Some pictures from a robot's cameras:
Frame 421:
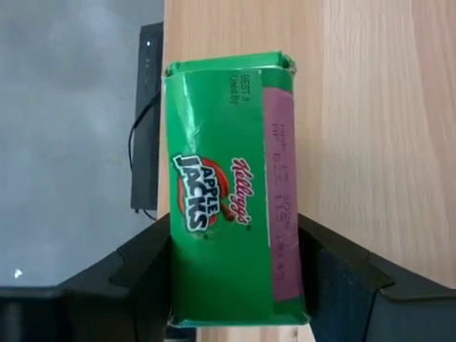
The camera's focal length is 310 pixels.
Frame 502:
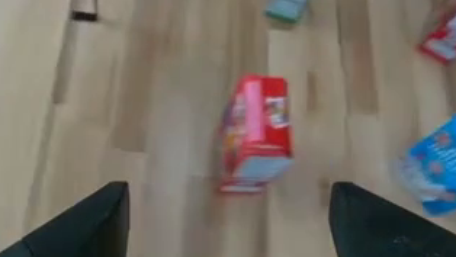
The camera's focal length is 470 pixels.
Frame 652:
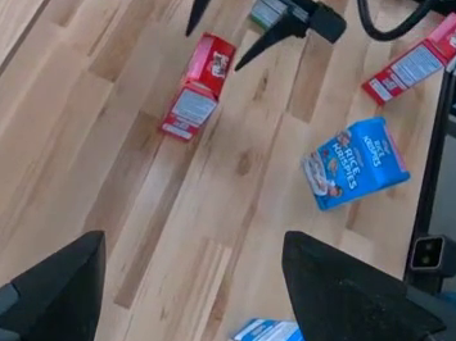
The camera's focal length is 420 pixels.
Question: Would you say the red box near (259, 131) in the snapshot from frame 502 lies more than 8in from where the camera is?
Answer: yes

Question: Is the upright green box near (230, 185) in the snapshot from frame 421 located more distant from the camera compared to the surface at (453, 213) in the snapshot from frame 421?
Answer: no

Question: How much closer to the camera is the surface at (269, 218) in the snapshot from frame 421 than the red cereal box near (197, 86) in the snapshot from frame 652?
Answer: 13.5in

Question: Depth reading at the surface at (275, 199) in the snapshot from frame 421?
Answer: approximately 3.1in

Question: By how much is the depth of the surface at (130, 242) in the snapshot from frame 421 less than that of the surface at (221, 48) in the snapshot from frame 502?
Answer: 18.8in

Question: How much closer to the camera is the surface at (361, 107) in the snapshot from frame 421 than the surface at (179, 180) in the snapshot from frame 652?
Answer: 12.8in

